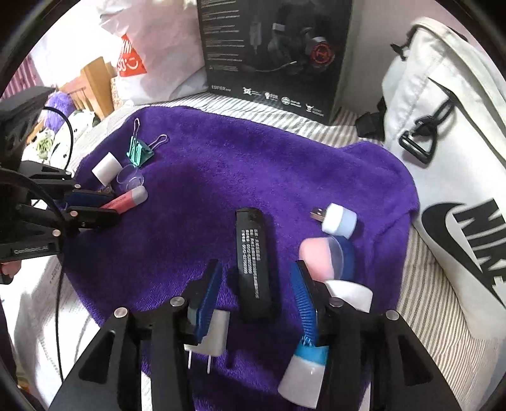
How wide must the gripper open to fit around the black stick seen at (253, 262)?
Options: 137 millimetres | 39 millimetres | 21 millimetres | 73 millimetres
21 millimetres
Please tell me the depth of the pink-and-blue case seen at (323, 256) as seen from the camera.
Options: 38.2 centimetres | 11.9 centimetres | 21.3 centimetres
11.9 centimetres
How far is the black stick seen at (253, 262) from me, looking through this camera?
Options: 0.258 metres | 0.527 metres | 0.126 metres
0.126 metres
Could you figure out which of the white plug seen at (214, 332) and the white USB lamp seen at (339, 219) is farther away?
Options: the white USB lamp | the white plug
the white USB lamp
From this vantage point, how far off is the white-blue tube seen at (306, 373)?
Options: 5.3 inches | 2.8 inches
2.8 inches
